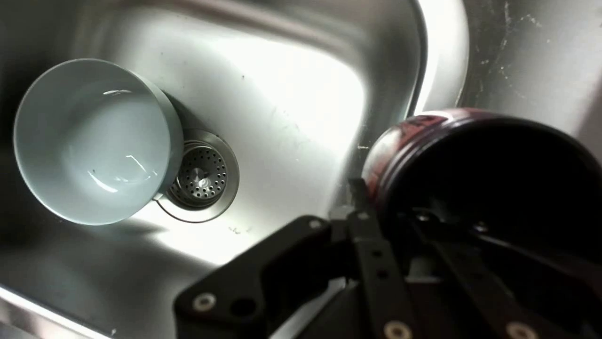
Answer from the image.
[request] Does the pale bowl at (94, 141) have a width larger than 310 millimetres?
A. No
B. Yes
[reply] A
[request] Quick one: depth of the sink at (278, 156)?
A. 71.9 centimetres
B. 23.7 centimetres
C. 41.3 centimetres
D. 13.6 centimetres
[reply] C
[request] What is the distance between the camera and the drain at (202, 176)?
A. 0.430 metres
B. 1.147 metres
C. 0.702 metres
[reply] A
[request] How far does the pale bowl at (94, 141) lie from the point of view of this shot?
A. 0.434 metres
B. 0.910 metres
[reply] A
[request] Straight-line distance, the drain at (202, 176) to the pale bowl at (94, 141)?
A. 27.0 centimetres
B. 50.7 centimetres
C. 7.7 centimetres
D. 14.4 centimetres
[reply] D
